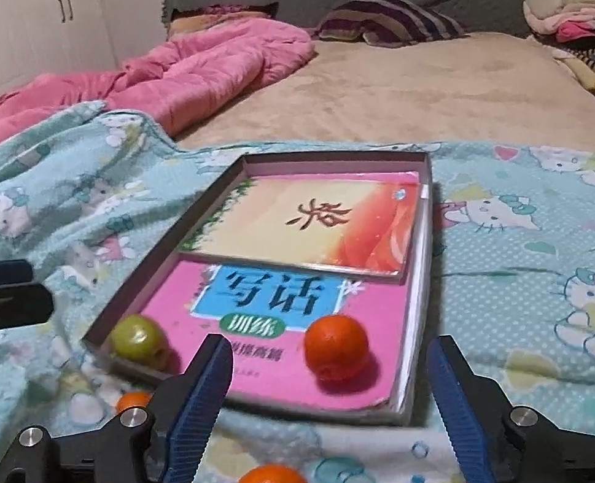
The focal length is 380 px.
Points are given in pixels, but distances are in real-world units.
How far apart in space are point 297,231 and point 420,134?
11.09 inches

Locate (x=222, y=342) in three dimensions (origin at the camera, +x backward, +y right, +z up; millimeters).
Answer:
(-115, -24, -31)

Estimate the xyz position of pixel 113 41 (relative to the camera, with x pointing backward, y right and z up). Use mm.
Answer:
(-2439, -1484, 1560)

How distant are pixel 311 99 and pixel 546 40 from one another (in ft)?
4.084

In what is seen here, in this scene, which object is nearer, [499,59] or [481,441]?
[481,441]

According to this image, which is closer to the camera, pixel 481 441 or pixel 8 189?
pixel 481 441

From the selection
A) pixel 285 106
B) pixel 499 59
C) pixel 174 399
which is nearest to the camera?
pixel 174 399

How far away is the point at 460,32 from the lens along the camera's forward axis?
127.8 centimetres

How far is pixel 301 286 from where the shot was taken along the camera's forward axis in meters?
0.291

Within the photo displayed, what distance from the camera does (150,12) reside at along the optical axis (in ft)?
7.271

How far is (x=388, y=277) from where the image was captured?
0.273 m

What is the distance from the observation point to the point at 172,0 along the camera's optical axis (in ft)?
6.397

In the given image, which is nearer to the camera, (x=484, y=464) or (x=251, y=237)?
(x=484, y=464)

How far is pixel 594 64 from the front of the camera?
37.78 inches

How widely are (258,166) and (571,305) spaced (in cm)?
36.9

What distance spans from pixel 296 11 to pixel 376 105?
1529 mm

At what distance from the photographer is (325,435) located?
6.59 inches

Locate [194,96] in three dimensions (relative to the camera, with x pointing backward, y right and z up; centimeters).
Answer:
(-70.9, -21.3, 29.1)

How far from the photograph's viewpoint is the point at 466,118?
1.767ft

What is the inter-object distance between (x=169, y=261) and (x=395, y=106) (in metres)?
0.479

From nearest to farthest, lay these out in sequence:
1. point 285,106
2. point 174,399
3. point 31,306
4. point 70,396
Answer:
point 174,399 → point 31,306 → point 70,396 → point 285,106

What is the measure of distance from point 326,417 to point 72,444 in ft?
0.418

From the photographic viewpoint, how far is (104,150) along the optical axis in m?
0.519
